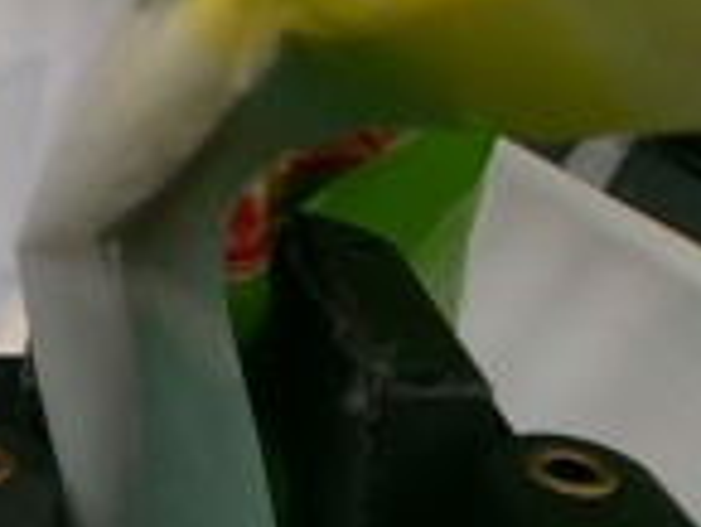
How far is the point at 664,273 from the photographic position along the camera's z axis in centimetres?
17.9

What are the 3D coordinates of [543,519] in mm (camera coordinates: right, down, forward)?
(11, 16, 69)

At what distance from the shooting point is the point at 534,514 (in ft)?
0.229

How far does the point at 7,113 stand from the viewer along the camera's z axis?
202 mm

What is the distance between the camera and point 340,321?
82 mm

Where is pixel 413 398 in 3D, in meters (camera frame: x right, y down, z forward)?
(0.004, 0.009, 0.075)

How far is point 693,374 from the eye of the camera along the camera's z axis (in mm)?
180

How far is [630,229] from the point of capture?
0.182m

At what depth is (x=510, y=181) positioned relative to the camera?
18.3cm

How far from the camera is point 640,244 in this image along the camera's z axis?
180 mm

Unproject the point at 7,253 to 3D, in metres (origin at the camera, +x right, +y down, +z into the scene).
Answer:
(-0.079, -0.002, 0.234)

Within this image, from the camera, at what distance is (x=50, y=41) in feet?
0.676
